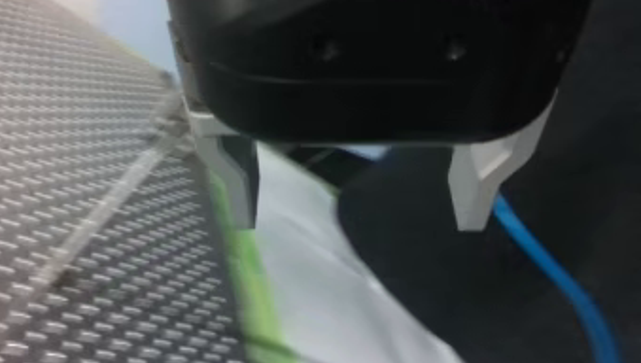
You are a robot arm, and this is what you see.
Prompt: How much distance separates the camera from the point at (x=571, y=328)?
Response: 722 millimeters.

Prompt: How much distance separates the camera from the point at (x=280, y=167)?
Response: 836 millimeters.

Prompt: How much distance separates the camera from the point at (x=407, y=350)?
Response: 683 millimeters.

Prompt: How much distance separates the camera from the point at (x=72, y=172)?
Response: 424 millimeters.

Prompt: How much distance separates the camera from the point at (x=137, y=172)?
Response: 310 millimeters.

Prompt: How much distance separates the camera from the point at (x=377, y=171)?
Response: 927 millimeters.

